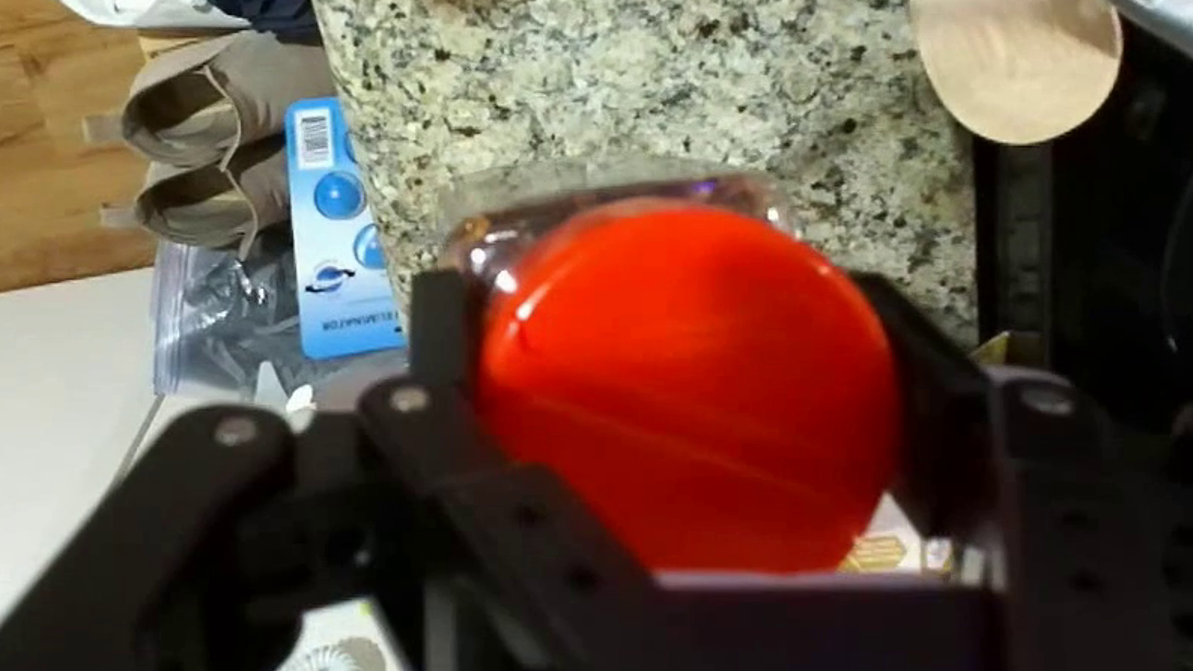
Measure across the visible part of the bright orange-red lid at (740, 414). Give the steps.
Real size ≈ 5.6 cm
Endpoints: (534, 249), (868, 517)
Size in the image = √((868 - 534)² + (517 - 249)²) = 428 px
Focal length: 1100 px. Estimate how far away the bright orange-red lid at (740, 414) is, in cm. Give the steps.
Depth = focal length · real size / size in the image = 1100 · 5.6 / 428 = 14.4 cm
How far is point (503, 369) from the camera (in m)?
0.138
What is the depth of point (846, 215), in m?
0.521
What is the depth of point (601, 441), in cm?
13.9
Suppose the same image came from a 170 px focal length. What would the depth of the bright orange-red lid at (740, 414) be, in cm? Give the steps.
Depth = focal length · real size / size in the image = 170 · 5.6 / 428 = 2.2 cm
